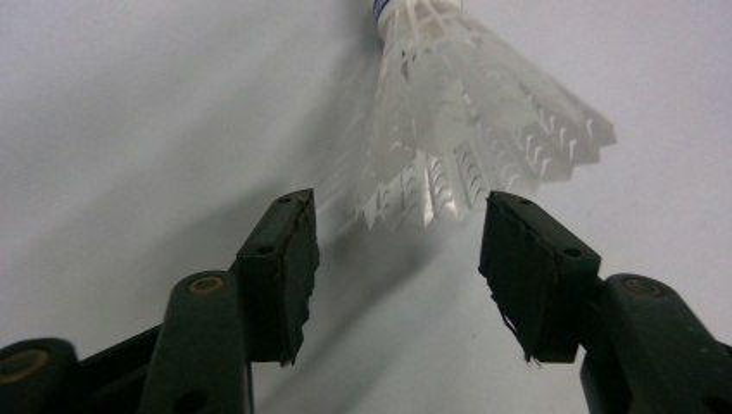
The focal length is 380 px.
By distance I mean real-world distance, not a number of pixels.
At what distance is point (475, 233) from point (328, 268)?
0.050m

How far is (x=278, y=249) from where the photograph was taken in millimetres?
71

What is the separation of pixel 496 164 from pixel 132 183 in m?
0.106

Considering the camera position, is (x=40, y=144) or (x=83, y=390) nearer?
(x=83, y=390)

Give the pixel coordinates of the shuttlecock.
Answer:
(466, 130)

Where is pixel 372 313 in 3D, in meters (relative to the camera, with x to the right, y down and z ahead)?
(0.002, 0.033, 0.119)

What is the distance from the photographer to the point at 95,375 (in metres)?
0.060

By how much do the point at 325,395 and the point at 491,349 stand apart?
0.184 feet

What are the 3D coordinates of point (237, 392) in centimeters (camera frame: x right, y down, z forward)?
(-1.6, 2.3, 4.6)

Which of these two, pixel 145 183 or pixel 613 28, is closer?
pixel 145 183

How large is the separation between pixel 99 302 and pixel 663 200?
0.190 m

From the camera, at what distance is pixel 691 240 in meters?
0.137

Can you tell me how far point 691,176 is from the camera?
13.7cm

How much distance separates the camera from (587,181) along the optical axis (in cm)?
13.1

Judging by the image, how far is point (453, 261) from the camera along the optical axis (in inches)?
4.84

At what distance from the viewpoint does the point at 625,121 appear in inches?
5.26

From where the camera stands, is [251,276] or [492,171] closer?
[251,276]

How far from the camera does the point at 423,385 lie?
0.395 feet
